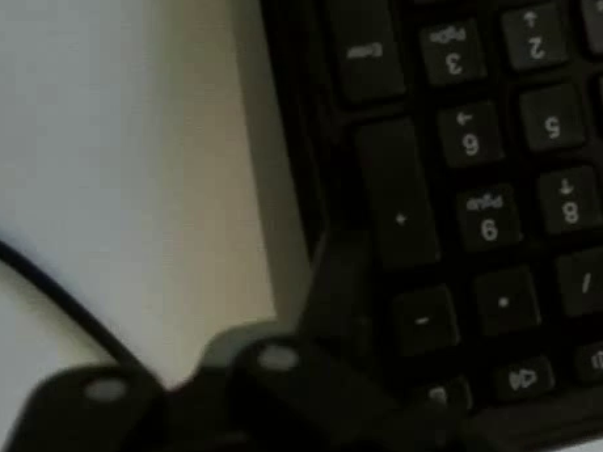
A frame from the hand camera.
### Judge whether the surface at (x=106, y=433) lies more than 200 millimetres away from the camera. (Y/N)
N

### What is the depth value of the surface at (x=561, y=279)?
21.3 centimetres

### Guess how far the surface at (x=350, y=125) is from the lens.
21.5 centimetres

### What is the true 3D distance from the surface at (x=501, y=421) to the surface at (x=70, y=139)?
11.9 centimetres

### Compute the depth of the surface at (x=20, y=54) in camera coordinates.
23.1 centimetres

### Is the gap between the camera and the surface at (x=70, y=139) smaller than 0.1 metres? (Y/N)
N

